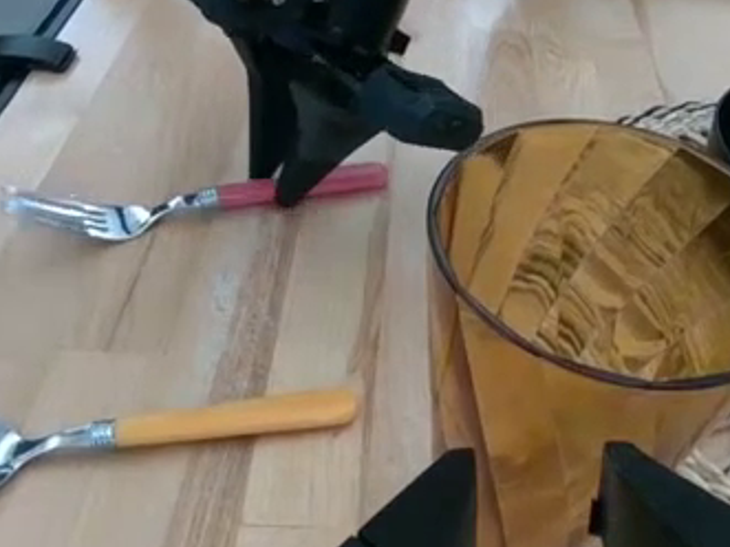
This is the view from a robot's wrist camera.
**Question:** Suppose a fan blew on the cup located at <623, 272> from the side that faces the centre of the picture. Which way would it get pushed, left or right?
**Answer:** right

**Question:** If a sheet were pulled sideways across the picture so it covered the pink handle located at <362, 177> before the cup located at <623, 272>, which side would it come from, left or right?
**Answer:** left

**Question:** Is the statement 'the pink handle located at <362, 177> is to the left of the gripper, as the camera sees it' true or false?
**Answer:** true

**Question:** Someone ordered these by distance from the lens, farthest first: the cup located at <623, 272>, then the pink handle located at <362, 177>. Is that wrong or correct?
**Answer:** wrong

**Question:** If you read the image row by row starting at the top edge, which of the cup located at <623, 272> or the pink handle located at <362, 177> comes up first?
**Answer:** the pink handle

